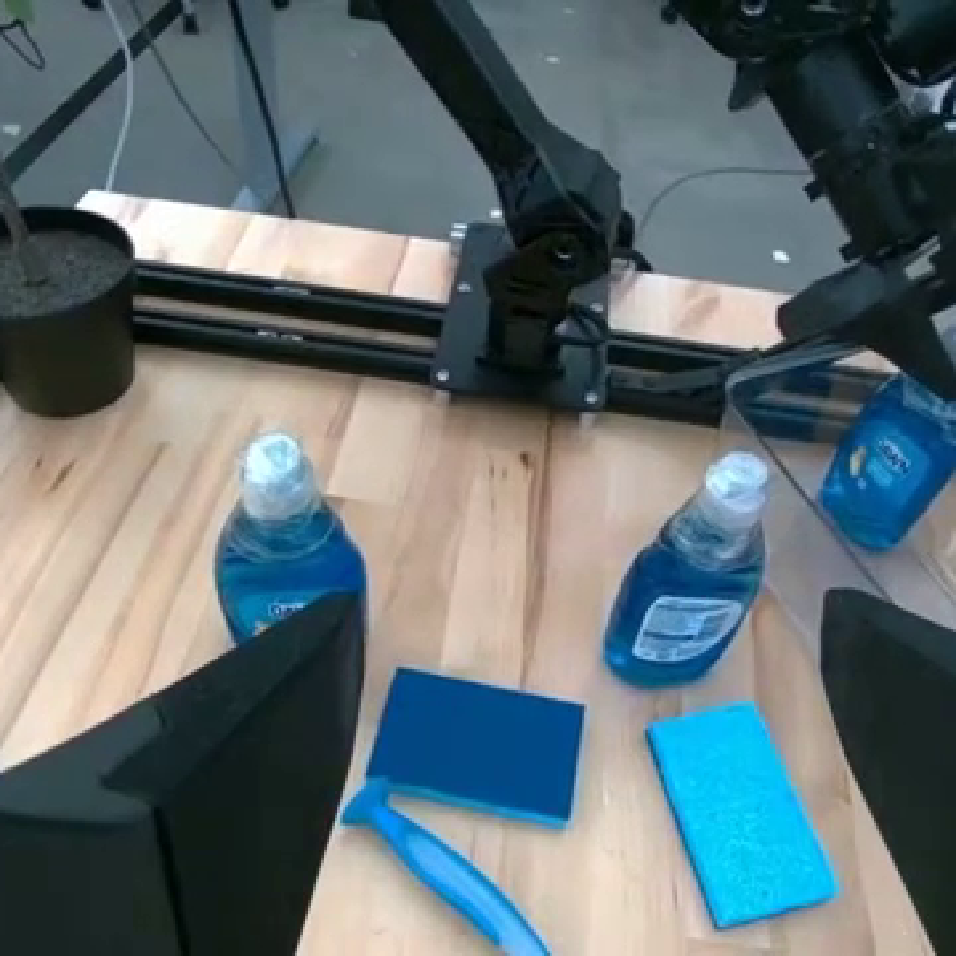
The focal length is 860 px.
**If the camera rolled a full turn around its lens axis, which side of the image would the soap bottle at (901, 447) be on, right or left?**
Right.

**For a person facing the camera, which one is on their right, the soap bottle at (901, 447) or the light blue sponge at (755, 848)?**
The light blue sponge.

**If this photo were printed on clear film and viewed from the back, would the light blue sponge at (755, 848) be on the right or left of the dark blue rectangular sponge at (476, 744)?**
Left.

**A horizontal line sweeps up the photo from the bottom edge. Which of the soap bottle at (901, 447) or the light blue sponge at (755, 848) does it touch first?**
The light blue sponge.

